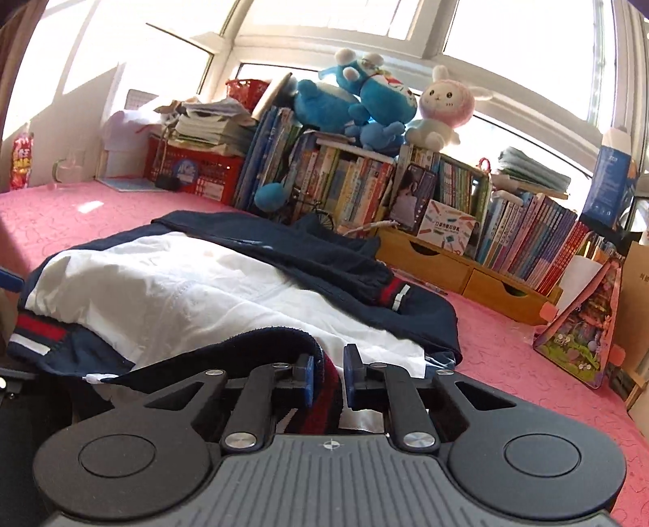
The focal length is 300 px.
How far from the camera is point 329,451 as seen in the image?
5.4cm

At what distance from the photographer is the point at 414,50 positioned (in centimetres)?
68.7

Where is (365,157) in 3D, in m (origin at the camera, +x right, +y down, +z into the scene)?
(0.082, -0.296, 0.698)

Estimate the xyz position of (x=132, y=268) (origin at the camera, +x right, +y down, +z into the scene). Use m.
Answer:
(-0.155, -0.008, 0.200)

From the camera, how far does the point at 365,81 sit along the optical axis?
0.64 m

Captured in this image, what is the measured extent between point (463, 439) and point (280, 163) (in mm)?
766

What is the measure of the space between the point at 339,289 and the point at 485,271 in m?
0.41

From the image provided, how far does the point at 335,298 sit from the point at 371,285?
0.08m

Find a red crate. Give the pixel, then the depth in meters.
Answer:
(194,172), 0.761 meters

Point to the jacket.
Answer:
(194, 292)

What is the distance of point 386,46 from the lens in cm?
70.6

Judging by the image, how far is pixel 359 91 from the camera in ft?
2.20

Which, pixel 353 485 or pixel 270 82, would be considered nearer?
pixel 353 485

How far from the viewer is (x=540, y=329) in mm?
577

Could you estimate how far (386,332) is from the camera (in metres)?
0.37

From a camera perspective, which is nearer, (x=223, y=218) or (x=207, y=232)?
(x=207, y=232)

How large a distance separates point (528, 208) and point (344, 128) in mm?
495

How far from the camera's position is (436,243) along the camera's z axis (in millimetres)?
662
